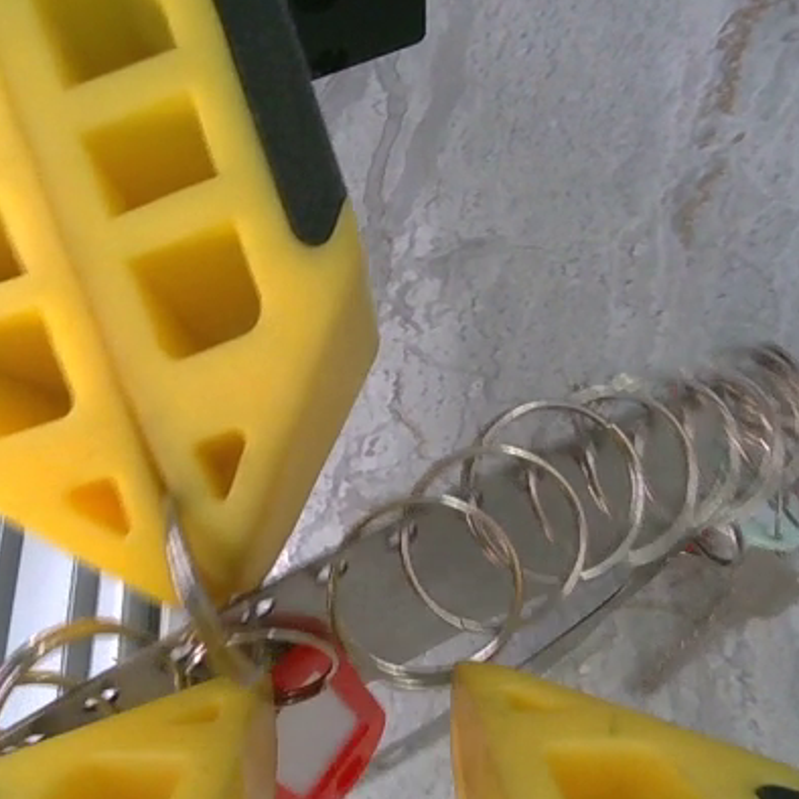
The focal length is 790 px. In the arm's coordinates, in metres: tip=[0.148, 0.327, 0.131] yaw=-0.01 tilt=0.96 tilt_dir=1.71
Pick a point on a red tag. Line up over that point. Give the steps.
Red tag: at (309, 755)
Where the gripper would land: (468, 770)
Offset right in the image ≈ -0.009 m
Offset up in the image ≈ -0.004 m
Image right, in the arm's axes = (cos(yaw), sin(yaw)) = (cos(-0.01), sin(-0.01)) = (1.000, -0.010)
Image up, in the arm's axes = (-sin(yaw), cos(yaw)) = (0.010, 1.000)
Move = offset right × image right + offset up × image up = -0.009 × (1.000, -0.010) + (-0.004) × (0.010, 1.000) = (-0.009, -0.004) m
Goal = tip + move = (0.148, 0.327) + (-0.009, -0.004) = (0.139, 0.323) m
Distance to move = √((-0.009)² + (-0.004)²) = 0.010 m
Lined up before the move (within 0.02 m)? 0.010 < 0.02, so yes
